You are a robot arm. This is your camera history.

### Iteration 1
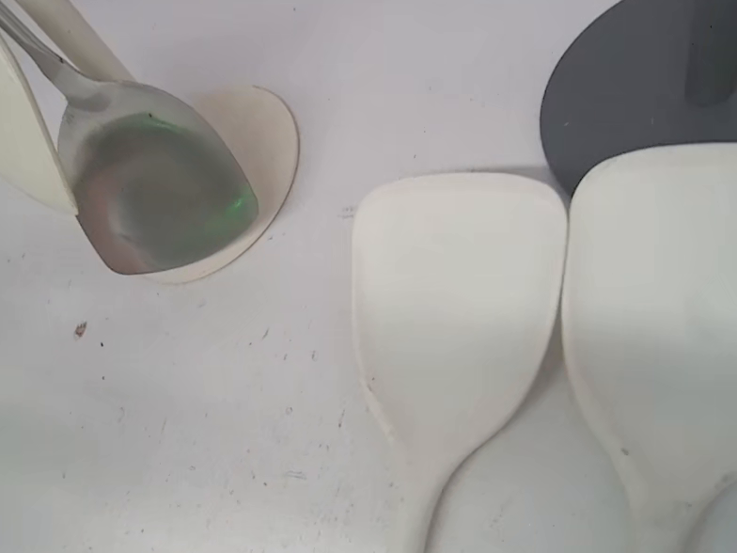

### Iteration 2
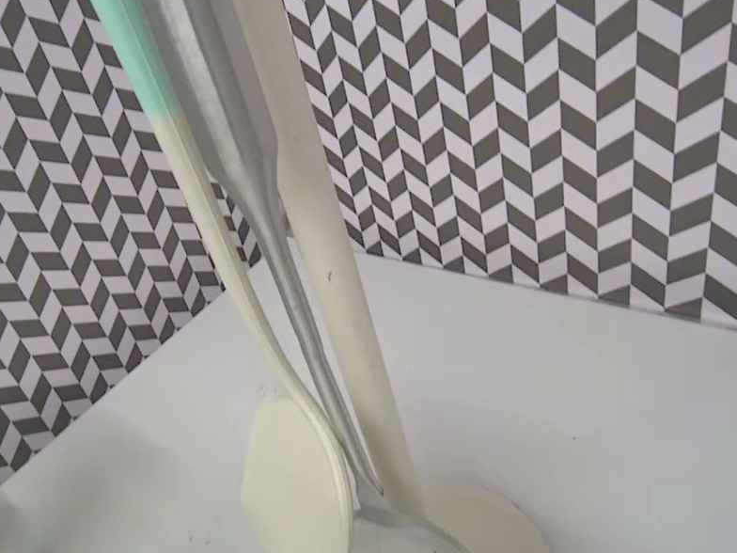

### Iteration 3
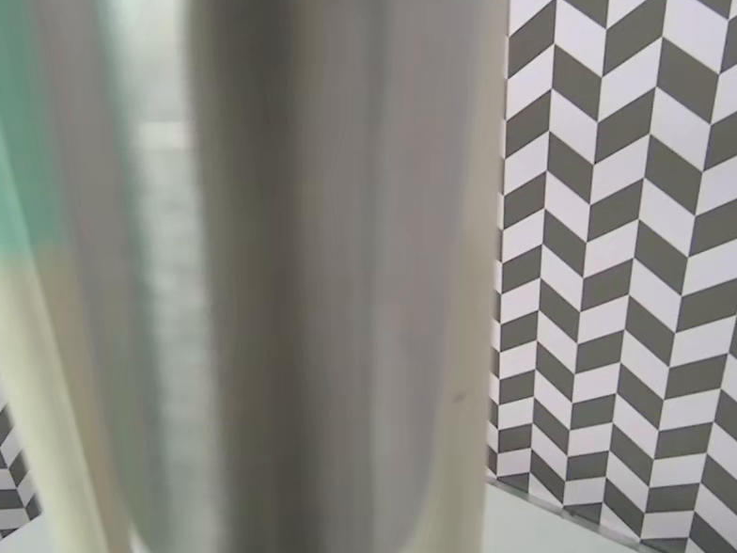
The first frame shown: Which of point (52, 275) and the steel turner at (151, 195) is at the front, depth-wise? The steel turner at (151, 195).
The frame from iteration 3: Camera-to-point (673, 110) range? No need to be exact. Around 34 centimetres.

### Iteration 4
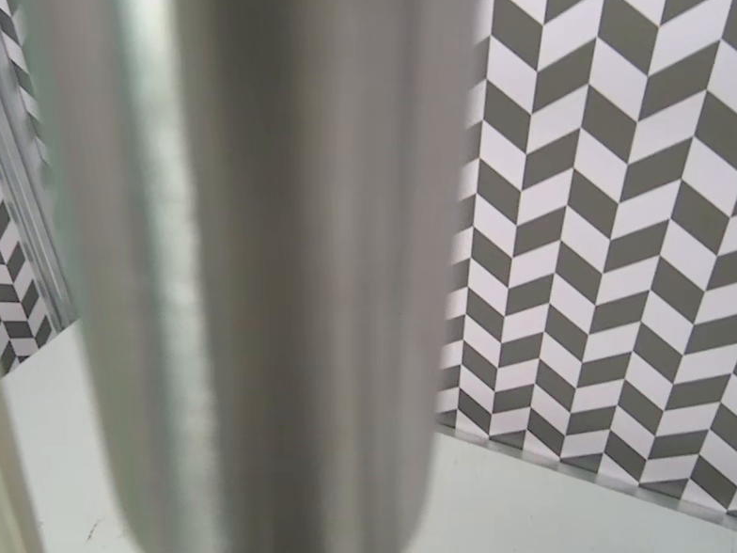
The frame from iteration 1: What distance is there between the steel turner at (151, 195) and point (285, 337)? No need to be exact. Around 10 centimetres.
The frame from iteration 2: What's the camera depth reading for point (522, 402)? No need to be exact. Around 48 centimetres.
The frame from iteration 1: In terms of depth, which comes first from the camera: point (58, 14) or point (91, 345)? Point (58, 14).
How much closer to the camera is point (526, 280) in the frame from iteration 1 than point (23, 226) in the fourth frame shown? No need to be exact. 25 centimetres.
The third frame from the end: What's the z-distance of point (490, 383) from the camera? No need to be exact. Around 50 centimetres.
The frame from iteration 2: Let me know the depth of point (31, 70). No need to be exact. Around 54 centimetres.
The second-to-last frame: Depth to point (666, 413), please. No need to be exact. Around 40 centimetres.
